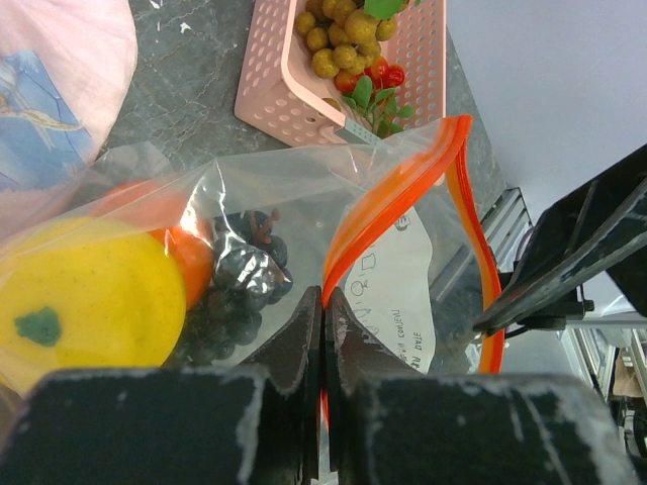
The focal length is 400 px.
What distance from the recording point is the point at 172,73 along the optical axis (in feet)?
0.994

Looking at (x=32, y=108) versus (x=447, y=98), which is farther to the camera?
(x=447, y=98)

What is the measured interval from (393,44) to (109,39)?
363 millimetres

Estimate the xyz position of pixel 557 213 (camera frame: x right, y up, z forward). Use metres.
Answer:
(0.097, 0.012, 0.166)

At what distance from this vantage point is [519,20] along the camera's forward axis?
620 mm

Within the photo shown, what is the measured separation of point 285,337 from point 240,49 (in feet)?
1.083

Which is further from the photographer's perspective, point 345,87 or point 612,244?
point 345,87

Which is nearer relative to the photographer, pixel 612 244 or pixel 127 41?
pixel 612 244

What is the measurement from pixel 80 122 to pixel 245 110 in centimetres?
12.3

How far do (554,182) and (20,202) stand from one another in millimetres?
769

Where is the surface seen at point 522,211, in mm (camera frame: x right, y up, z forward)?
(371, 58, 757)

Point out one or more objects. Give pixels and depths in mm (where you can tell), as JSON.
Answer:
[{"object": "yellow fruit", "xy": [91, 303]}, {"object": "zip strip", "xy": [364, 227], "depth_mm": 120}, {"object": "zip-top bag", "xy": [404, 274]}]

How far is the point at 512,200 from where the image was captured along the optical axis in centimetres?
72.8

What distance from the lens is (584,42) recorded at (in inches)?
23.18

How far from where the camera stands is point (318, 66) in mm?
381

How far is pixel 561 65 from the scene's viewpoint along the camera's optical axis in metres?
0.617

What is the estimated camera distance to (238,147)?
0.335m

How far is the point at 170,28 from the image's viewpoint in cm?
30.7
